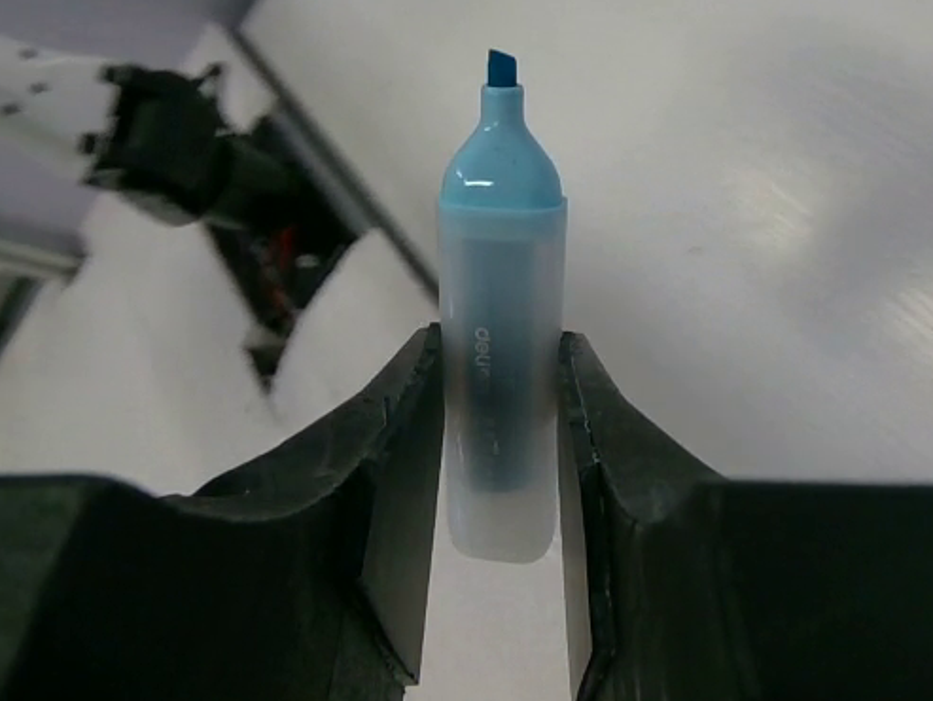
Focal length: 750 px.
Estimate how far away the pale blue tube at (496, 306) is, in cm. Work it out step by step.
Real size ≈ 2.3 cm
Edge pixels: (442, 304), (561, 309)
Size in the image = √((561 − 442)² + (309 − 304)²) = 119 px
Distance = focal length × real size ÷ size in the image = 750 × 2.3 ÷ 119 = 14.5 cm
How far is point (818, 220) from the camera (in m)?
0.32
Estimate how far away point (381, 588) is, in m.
0.08
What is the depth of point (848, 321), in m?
0.30
